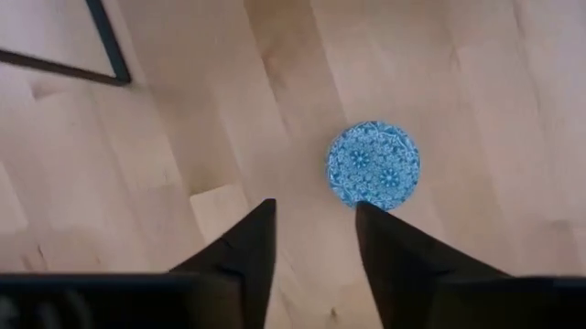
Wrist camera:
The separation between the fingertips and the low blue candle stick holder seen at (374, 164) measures 99 mm.
